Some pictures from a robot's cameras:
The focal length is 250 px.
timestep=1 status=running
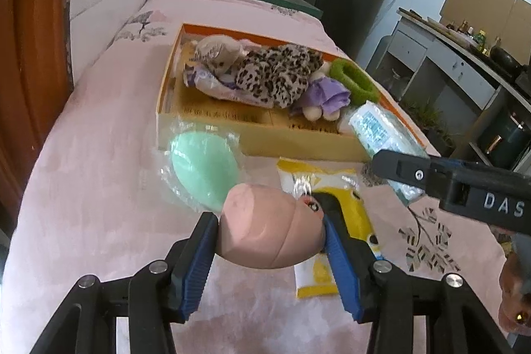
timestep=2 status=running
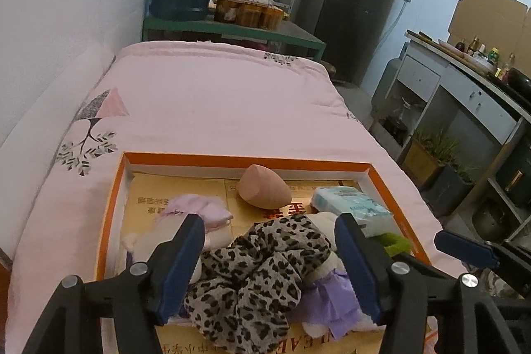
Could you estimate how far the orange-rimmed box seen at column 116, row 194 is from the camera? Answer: 19.3cm.
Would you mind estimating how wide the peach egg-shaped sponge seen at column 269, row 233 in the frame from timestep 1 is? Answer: 4.6cm.
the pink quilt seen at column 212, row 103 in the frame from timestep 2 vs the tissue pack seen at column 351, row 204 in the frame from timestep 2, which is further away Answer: The pink quilt.
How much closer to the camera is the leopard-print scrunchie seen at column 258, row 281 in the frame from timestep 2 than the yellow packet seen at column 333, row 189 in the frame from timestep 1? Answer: 5.3cm.
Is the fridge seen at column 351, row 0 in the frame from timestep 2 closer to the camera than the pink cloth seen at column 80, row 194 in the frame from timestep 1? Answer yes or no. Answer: No.
